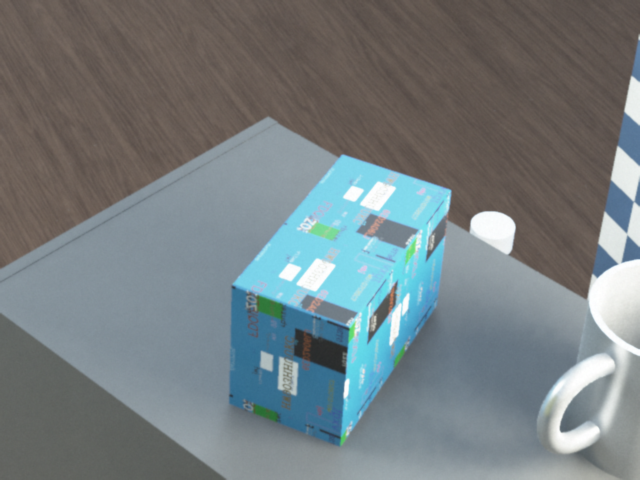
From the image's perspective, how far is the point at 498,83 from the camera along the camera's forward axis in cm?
281.5

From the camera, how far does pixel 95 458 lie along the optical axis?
0.855 m

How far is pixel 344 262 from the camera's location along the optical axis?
779mm

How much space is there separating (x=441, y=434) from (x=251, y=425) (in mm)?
91

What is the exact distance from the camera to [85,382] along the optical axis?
32.50 inches

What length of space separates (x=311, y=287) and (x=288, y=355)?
0.034 metres

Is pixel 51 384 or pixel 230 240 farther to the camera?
pixel 230 240

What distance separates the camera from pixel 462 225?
250.9cm

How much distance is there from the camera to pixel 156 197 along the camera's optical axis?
0.936 metres

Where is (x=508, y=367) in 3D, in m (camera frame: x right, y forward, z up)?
(0.095, 0.842, -0.064)

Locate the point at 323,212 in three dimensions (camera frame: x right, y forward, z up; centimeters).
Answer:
(0.2, 80.8, 1.3)

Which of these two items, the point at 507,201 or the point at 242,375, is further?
the point at 507,201

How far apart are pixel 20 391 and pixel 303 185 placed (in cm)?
19.8

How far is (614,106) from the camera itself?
9.116 ft

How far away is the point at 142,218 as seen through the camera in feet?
3.020

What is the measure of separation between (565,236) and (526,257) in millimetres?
83

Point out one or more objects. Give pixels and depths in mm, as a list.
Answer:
- mug (603, 381): 762 mm
